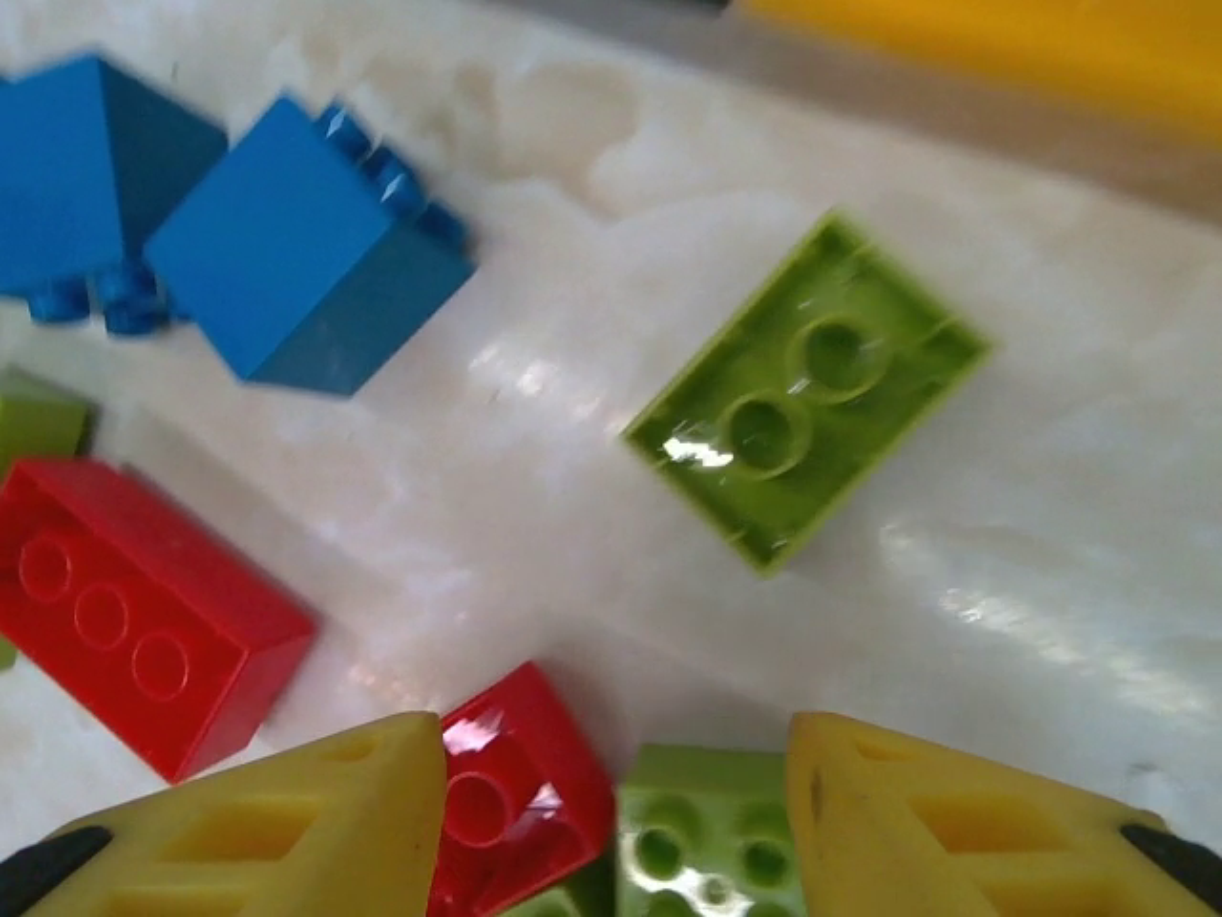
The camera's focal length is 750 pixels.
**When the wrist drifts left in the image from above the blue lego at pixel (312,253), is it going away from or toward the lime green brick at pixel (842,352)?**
away from

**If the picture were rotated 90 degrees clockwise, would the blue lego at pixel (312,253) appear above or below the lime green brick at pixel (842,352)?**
above

